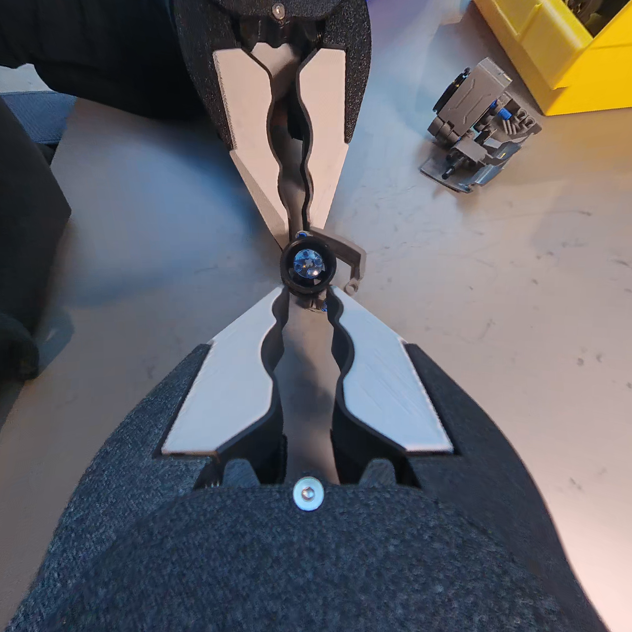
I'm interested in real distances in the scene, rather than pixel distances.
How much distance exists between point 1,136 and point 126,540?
23.1cm

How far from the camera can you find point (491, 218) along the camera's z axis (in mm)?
201

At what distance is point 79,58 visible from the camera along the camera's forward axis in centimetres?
20.8

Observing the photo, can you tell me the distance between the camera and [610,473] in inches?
5.75

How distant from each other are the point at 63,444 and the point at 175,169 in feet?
0.646

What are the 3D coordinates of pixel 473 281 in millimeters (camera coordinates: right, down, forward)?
(104, -23, 183)

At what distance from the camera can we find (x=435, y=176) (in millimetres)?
211

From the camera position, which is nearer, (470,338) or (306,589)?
(306,589)

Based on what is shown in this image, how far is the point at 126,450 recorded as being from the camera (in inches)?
2.44

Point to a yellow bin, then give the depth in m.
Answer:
(537, 47), 0.214 m

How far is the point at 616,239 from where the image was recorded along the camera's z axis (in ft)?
0.642

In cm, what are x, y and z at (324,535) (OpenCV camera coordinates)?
(0.1, 3.7, 4.6)

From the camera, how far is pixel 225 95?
133 mm

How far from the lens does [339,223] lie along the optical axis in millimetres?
198

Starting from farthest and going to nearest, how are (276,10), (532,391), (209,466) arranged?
(532,391), (276,10), (209,466)

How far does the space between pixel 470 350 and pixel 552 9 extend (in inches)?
10.10

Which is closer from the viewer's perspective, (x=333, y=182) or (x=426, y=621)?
(x=426, y=621)

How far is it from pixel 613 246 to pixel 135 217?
33.8 cm

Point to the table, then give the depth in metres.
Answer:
[481,306], 0.177 metres
